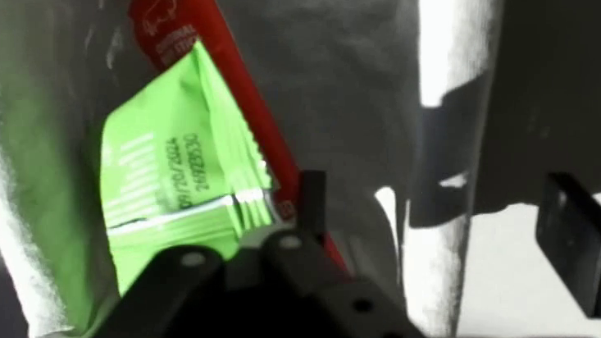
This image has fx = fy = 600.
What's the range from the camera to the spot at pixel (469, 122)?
16.4 cm.
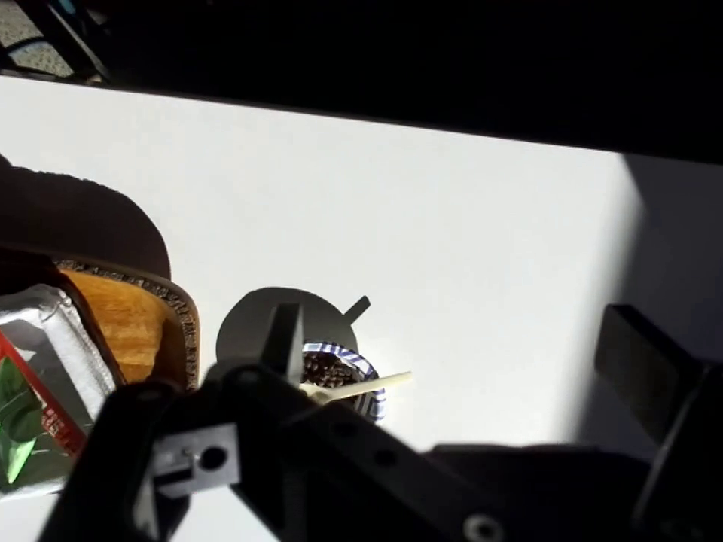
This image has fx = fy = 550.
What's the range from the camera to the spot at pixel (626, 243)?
58.8 cm.
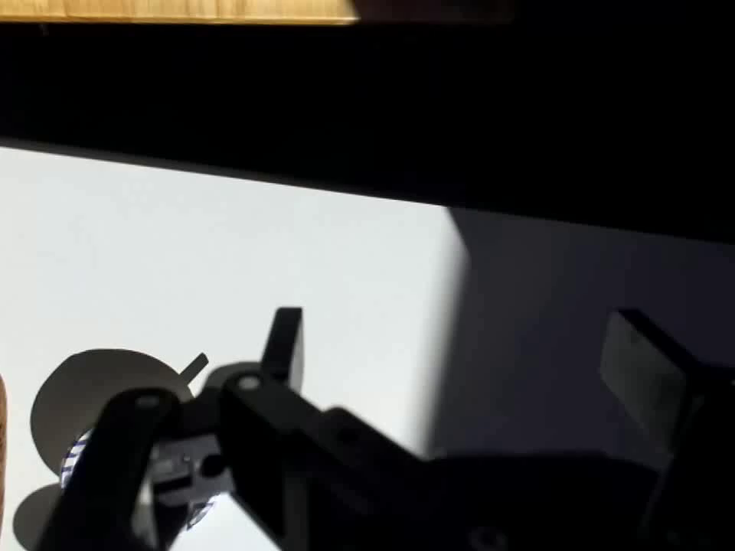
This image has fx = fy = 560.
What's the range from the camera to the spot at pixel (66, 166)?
47.9 cm.
